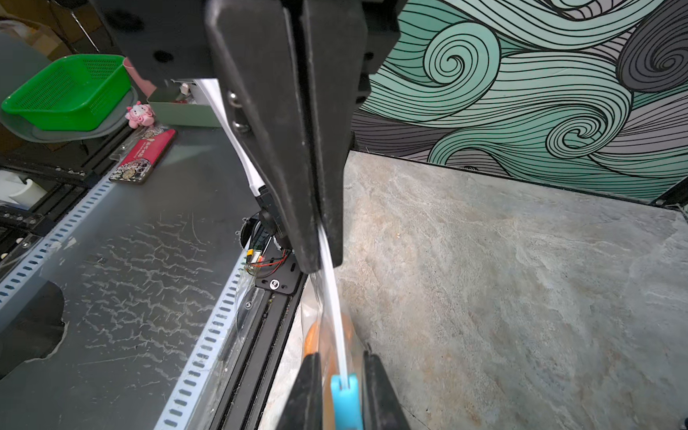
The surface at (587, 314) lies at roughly 428 mm from the camera.
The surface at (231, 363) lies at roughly 387 mm from the camera.
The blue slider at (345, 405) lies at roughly 78 mm from the camera.
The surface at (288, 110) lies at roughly 78 mm from the camera.
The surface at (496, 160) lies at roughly 627 mm from the camera.
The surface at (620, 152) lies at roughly 544 mm from the camera.
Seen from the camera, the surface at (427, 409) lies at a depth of 358 mm.
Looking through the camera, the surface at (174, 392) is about 365 mm away.
